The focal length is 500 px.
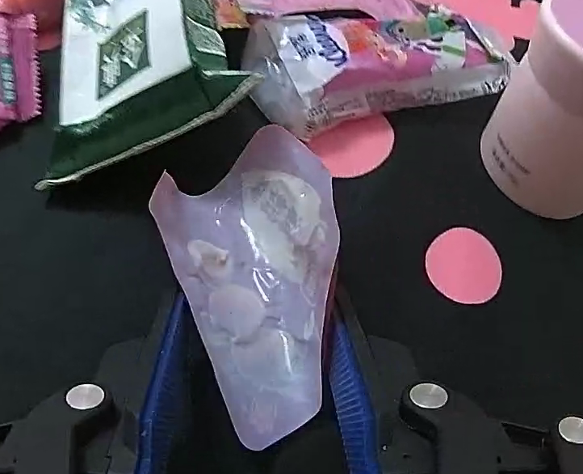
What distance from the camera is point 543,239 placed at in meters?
0.161

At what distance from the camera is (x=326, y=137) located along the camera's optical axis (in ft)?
0.600

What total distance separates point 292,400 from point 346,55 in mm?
123

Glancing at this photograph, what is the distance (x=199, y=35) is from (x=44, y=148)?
3.30 inches

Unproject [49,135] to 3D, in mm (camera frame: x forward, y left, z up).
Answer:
(184, 98, 40)

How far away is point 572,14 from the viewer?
0.130 meters

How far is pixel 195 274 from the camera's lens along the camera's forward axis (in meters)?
0.121

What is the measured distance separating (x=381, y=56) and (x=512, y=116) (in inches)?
2.12

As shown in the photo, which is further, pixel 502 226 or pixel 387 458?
pixel 502 226

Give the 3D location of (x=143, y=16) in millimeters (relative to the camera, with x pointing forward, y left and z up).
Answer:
(152, 50, 74)

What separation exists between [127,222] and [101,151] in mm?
25

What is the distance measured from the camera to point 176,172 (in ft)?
0.569

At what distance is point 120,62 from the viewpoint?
0.152 meters

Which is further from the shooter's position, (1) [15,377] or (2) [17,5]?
(2) [17,5]

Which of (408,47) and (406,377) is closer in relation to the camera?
(406,377)

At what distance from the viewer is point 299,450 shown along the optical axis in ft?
0.404

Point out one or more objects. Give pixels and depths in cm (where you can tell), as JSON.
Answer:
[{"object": "clear lilac plastic pouch", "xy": [261, 266]}, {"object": "pink cup", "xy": [572, 104], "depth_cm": 13.2}]

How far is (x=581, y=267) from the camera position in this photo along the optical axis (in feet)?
0.507
